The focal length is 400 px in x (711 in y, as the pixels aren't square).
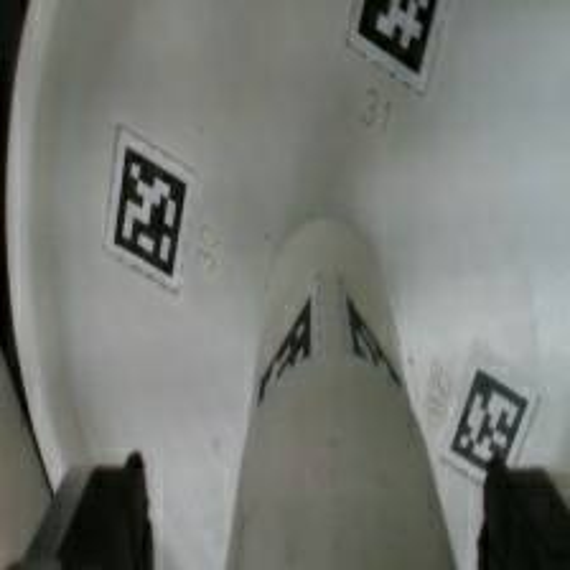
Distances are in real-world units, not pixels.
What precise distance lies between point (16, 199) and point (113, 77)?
1.47 inches

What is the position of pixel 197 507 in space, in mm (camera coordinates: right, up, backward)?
(-37, -51, -160)

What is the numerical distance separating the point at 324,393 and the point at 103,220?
0.097 m

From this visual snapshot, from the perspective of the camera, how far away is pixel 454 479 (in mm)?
151

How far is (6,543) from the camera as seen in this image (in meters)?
0.138

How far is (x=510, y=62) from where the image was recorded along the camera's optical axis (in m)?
0.120

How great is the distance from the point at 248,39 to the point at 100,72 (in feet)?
0.155

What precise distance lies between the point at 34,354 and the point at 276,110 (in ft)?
0.309

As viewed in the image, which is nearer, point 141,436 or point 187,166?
point 187,166

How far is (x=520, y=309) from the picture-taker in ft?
0.445

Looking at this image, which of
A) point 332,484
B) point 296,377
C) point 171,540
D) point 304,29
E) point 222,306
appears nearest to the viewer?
point 332,484

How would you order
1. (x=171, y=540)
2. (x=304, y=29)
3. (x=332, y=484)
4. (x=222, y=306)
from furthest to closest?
1. (x=171, y=540)
2. (x=222, y=306)
3. (x=304, y=29)
4. (x=332, y=484)

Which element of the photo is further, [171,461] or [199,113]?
[171,461]

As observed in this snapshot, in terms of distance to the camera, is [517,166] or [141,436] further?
[141,436]

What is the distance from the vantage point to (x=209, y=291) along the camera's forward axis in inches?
5.55

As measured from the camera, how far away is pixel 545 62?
0.120m

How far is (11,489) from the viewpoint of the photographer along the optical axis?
0.472 ft

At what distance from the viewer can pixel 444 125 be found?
125 millimetres

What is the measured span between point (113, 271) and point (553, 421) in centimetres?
15.8

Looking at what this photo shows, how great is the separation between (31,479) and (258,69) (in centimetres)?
12.4

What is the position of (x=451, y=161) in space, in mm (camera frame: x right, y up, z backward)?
(51, 21, -127)

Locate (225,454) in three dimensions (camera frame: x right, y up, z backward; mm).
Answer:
(-25, -38, -155)

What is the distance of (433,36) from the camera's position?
4.73 inches
